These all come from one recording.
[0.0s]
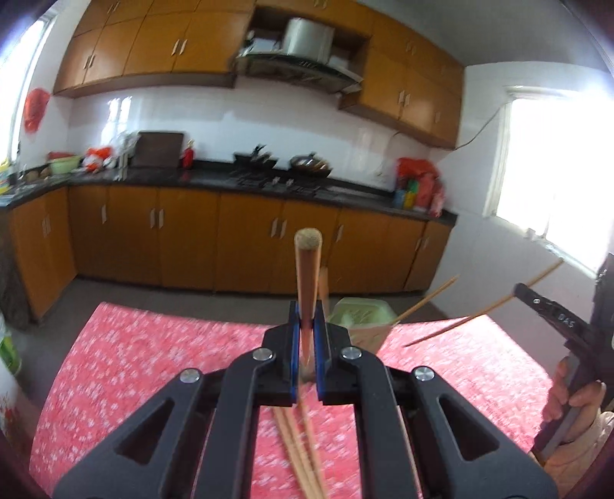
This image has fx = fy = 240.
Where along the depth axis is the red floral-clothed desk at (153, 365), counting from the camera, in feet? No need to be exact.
1 ft
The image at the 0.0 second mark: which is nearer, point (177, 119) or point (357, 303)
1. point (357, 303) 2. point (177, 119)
1. point (357, 303)
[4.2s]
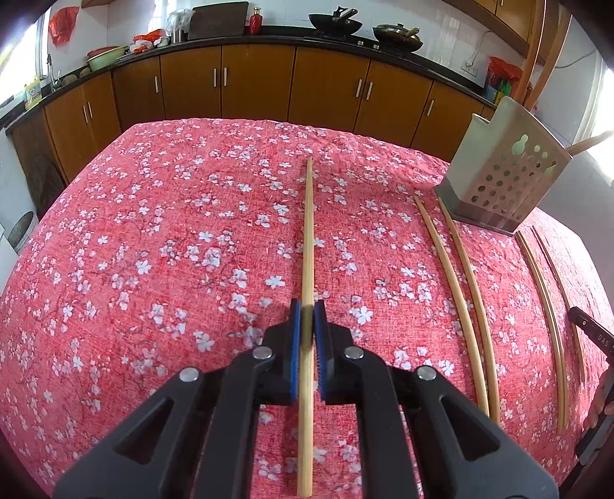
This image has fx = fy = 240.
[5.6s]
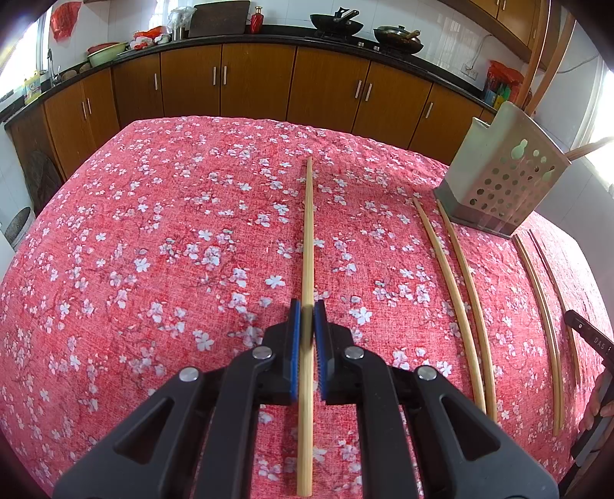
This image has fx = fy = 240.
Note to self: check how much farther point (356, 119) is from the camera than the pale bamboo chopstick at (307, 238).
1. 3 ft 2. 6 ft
1. 3 ft
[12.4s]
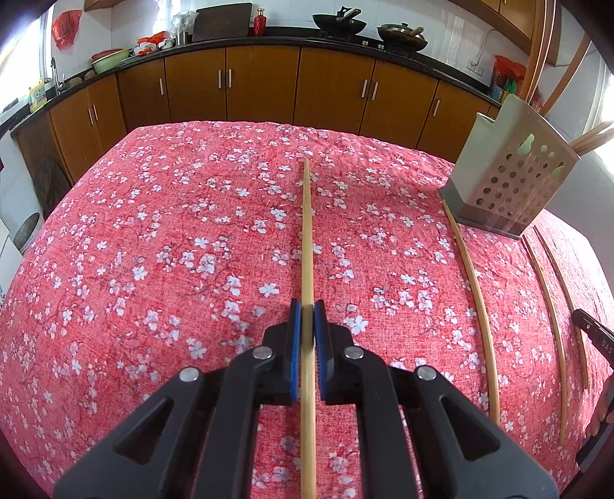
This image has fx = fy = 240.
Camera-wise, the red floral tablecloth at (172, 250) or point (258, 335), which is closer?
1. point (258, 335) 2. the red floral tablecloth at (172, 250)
1. point (258, 335)
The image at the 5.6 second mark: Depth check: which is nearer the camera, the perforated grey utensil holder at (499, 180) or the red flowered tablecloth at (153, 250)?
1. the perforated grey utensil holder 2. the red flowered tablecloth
2. the red flowered tablecloth
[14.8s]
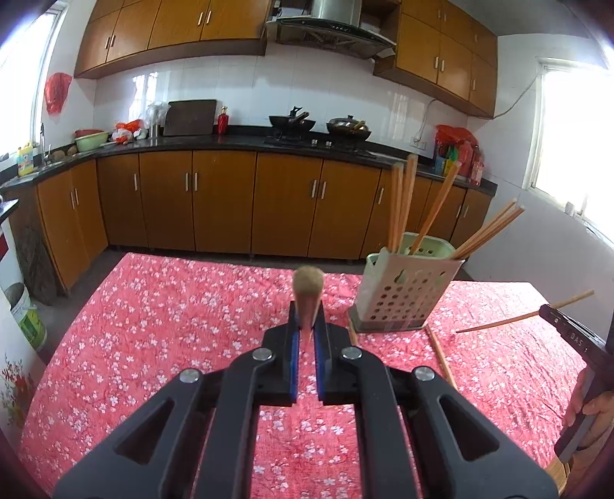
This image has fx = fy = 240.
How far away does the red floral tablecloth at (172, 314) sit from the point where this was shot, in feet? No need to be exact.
1 ft
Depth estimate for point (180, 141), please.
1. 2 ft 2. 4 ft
2. 4 ft
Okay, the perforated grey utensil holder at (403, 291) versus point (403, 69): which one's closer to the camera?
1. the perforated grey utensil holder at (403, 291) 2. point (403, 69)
1. the perforated grey utensil holder at (403, 291)
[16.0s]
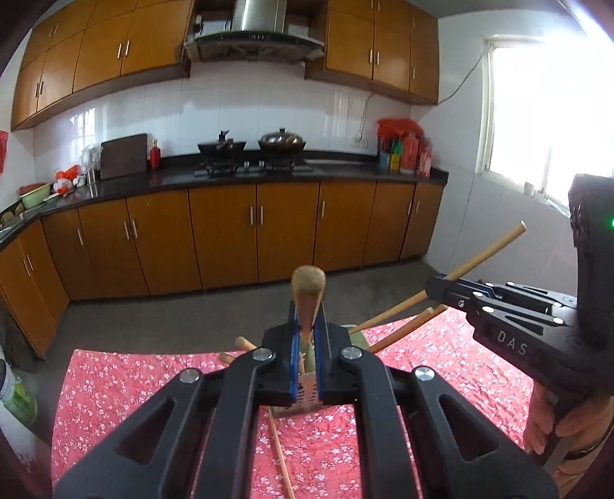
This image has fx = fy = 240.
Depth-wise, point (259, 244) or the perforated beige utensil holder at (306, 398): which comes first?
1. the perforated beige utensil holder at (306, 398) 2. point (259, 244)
1. the perforated beige utensil holder at (306, 398)
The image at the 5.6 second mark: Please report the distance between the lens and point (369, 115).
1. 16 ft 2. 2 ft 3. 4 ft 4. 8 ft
3. 4 ft
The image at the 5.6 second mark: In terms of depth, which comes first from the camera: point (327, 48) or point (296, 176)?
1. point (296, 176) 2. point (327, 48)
1. point (296, 176)
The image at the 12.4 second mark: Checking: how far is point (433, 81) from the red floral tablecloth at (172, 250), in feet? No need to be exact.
5 ft
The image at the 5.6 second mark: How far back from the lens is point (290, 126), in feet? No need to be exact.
1 ft
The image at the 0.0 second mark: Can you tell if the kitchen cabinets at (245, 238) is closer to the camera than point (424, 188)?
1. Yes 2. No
1. Yes
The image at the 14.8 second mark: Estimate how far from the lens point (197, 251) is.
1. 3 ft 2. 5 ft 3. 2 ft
2. 5 ft
